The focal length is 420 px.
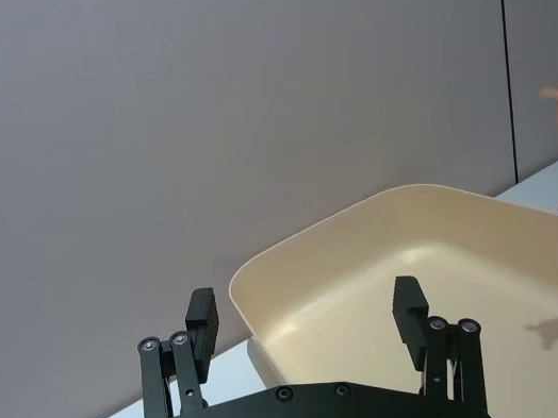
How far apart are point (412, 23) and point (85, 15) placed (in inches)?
12.09

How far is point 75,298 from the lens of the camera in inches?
13.08

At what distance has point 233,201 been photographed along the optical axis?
0.379 meters

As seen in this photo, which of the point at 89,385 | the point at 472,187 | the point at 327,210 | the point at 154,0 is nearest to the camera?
the point at 154,0

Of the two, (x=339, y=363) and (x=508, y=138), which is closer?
(x=339, y=363)

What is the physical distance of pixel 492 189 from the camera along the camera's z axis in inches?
21.56

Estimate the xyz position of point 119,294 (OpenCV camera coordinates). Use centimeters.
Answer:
(-13.3, 7.1, 34.9)

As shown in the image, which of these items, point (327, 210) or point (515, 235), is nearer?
point (515, 235)

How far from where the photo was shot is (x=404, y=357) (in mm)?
331

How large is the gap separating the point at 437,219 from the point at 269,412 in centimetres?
36.9

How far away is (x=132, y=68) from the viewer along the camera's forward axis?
12.33 inches

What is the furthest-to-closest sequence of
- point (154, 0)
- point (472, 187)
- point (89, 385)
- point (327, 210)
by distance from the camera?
point (472, 187) → point (327, 210) → point (89, 385) → point (154, 0)

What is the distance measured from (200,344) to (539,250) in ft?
1.036

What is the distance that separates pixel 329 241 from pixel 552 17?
16.44 inches

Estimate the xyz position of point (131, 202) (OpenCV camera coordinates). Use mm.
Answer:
(-118, -5, 336)

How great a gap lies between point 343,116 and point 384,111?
0.053 meters

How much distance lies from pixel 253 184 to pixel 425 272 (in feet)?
0.645

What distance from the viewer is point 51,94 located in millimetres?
292

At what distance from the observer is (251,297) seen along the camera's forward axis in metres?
0.382

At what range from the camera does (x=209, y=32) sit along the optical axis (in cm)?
33.4

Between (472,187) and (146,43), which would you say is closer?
(146,43)

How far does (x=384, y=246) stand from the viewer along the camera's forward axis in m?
0.458

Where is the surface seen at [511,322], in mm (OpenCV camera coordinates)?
(192, 94, 339)
